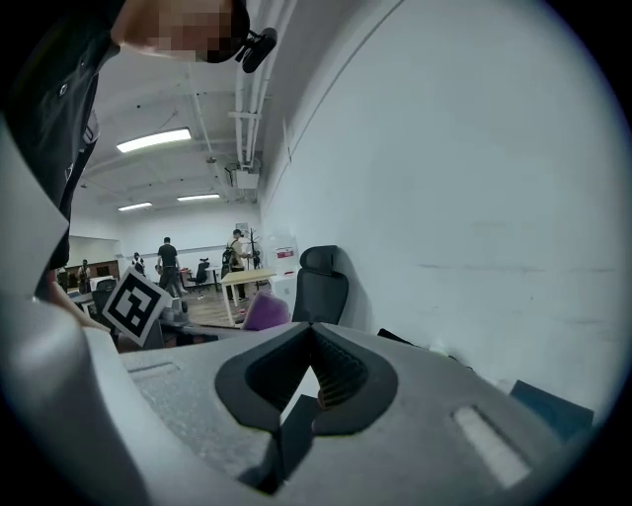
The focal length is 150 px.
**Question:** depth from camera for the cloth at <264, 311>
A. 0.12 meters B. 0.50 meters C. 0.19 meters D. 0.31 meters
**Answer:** C. 0.19 meters

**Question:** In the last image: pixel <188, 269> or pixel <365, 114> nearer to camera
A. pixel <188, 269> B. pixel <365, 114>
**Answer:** B. pixel <365, 114>

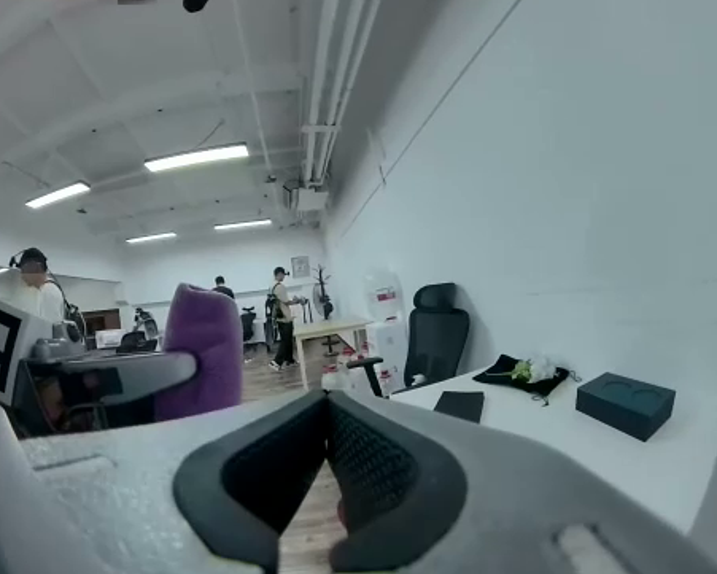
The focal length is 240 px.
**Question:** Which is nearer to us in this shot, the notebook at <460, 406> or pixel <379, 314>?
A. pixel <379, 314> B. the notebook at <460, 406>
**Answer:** B. the notebook at <460, 406>

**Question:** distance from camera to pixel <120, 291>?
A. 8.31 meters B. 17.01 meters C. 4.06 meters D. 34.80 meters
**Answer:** C. 4.06 meters

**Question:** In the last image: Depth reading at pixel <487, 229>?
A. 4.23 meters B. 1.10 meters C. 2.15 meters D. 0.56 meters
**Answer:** B. 1.10 meters

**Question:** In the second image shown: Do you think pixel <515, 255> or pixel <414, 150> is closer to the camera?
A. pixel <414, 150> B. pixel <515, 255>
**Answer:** B. pixel <515, 255>

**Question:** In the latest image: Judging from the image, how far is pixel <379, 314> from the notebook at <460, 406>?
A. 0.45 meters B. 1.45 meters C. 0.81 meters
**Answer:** B. 1.45 meters

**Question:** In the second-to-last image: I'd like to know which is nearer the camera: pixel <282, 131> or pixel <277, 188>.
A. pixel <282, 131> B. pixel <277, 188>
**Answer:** A. pixel <282, 131>

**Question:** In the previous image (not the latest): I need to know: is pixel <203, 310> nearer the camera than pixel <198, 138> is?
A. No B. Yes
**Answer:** A. No

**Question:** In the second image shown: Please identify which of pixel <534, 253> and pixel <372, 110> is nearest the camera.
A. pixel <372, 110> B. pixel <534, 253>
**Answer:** B. pixel <534, 253>

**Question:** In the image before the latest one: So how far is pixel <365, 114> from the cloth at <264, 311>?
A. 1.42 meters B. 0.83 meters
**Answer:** B. 0.83 meters

